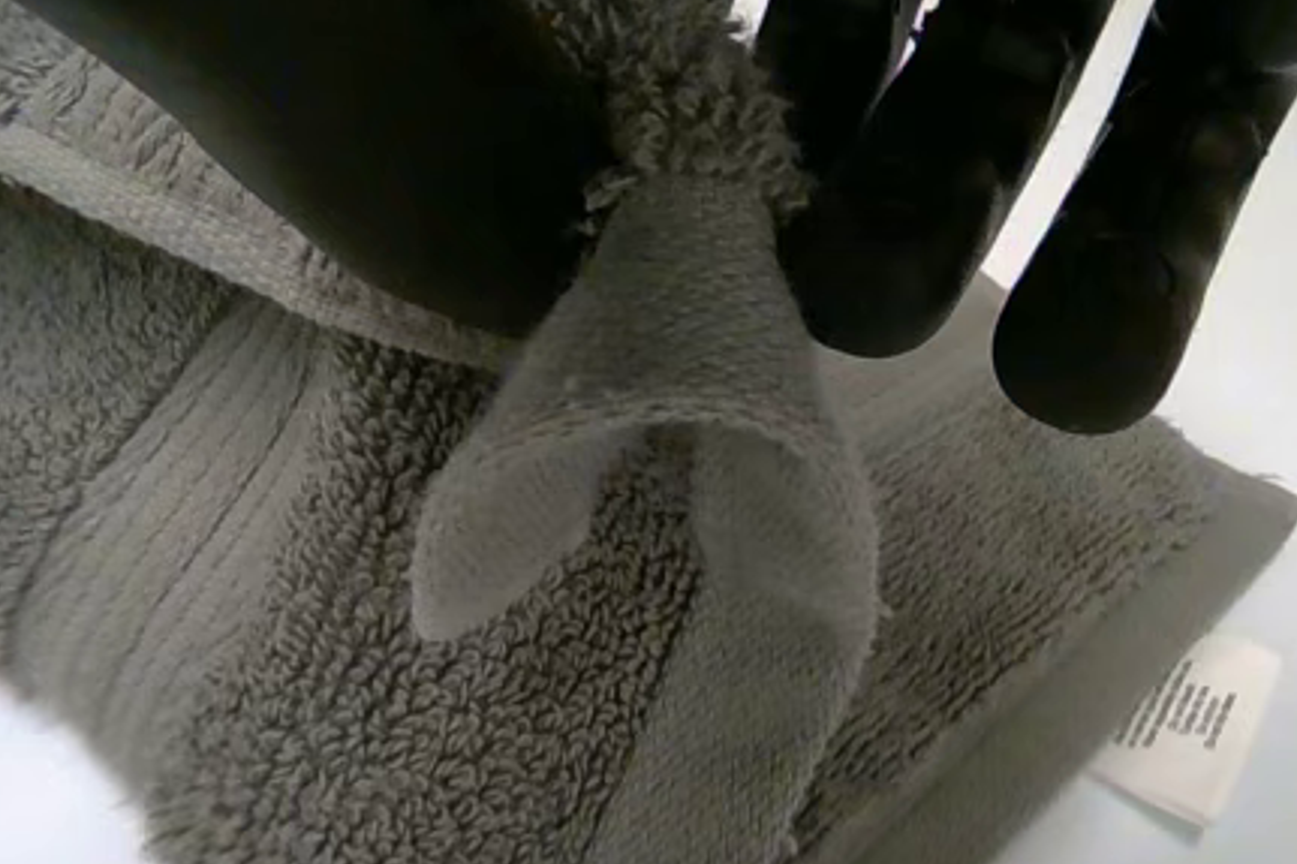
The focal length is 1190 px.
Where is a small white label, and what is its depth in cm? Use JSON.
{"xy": [1190, 733], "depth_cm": 22.6}
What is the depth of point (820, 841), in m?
0.19
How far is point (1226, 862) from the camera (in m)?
0.21
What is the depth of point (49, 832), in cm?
17.0
